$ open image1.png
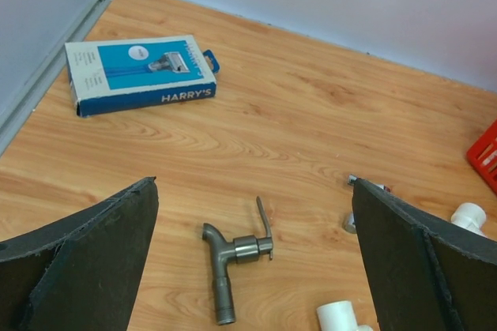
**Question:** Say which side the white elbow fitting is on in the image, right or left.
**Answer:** right

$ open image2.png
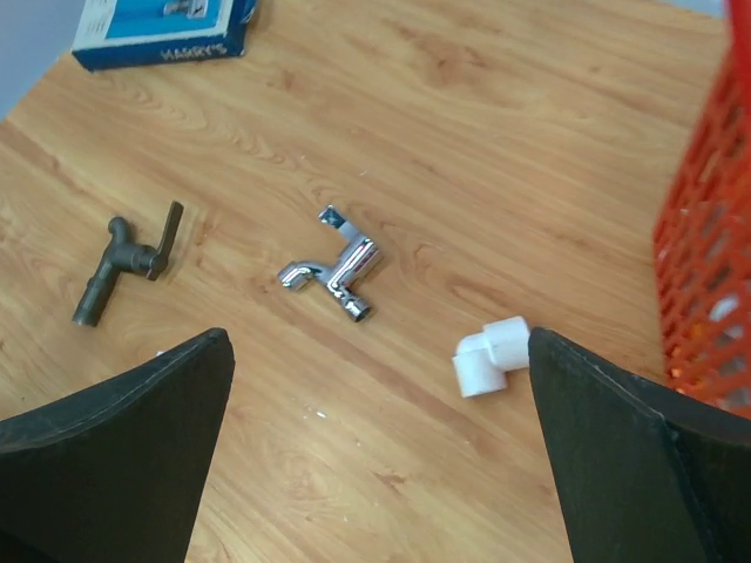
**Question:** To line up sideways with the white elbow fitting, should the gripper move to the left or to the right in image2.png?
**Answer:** right

